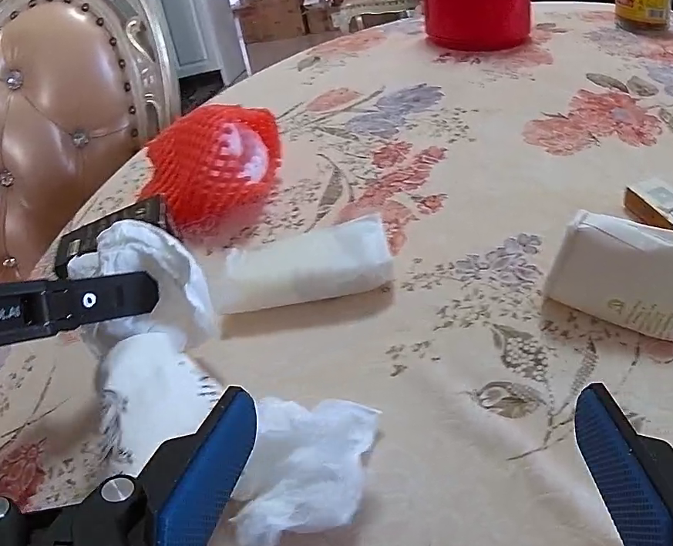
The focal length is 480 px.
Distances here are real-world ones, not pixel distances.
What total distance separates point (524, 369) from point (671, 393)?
0.230 feet

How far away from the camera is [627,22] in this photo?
527 millimetres

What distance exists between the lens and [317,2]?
340.6 centimetres

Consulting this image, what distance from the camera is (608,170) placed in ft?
0.957

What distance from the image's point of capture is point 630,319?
0.189m

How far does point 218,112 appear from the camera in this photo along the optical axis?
311 mm

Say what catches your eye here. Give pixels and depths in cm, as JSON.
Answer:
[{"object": "white paper packet", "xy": [637, 279], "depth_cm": 17.8}, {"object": "padded chair", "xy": [28, 109], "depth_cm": 49.0}, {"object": "white rolled wrapper", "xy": [306, 271], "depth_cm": 24.0}, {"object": "small carton", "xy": [668, 206], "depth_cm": 23.1}]

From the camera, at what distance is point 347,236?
0.809 feet

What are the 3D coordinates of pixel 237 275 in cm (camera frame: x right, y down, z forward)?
(-5.2, 0.1, 24.6)

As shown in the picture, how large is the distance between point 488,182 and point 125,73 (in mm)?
481

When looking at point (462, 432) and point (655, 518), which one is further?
point (462, 432)

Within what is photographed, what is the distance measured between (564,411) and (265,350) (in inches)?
5.73

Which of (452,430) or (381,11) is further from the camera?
(381,11)

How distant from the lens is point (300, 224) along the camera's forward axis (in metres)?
0.311

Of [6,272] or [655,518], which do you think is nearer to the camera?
[655,518]

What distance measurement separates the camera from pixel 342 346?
23.0cm

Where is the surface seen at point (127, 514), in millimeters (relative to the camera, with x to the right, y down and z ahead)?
(-41, 44, 75)

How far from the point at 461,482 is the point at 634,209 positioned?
0.662ft
